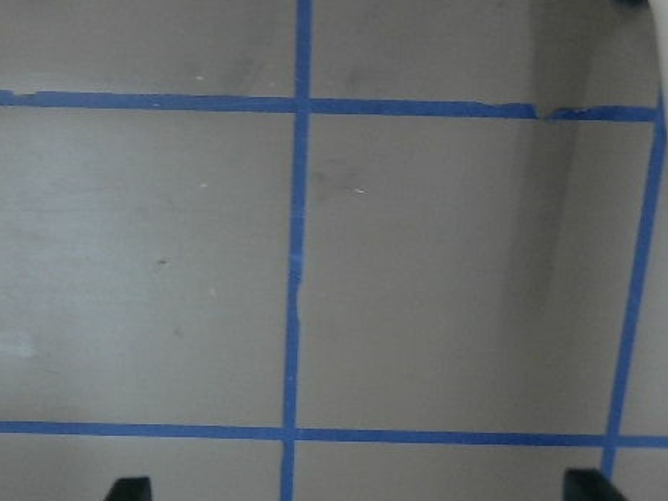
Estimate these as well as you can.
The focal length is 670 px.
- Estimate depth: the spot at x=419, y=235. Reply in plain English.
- The spot at x=419, y=235 appears at a camera distance of 464 mm.
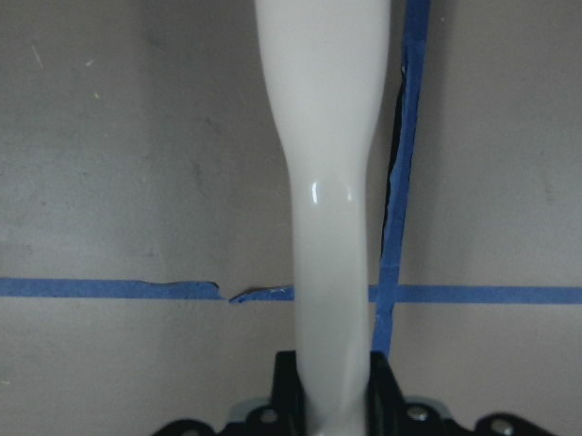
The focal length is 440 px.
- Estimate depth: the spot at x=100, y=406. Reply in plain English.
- The spot at x=100, y=406 appears at a camera distance of 237 mm.
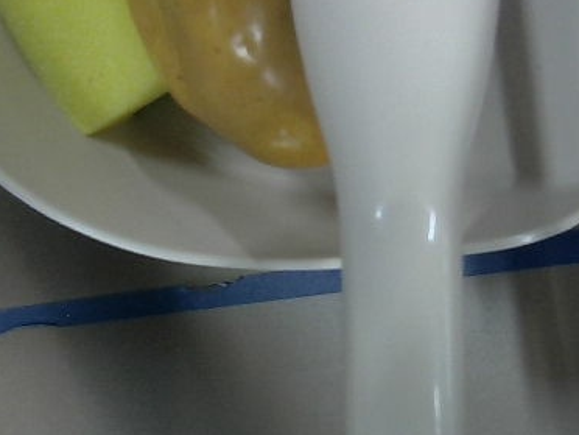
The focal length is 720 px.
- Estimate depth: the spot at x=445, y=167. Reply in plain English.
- The spot at x=445, y=167 appears at a camera distance of 127 mm.
